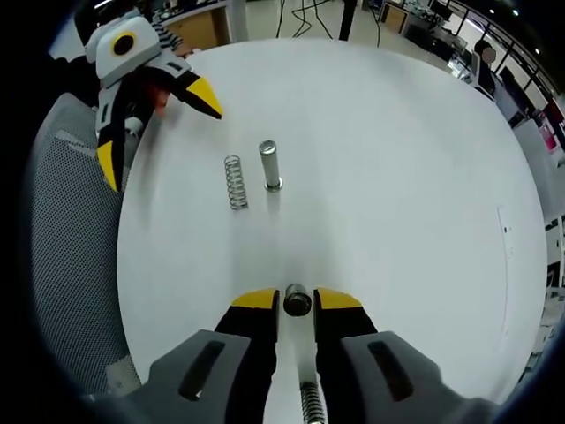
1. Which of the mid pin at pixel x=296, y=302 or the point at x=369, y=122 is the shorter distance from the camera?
the mid pin at pixel x=296, y=302
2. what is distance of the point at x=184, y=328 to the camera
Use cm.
about 12.9 centimetres
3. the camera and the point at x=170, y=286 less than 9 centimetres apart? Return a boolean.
false
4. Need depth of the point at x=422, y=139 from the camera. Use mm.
about 202 millimetres
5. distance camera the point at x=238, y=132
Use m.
about 0.198 metres
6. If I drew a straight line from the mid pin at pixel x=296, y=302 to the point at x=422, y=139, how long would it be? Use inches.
about 10.3 inches
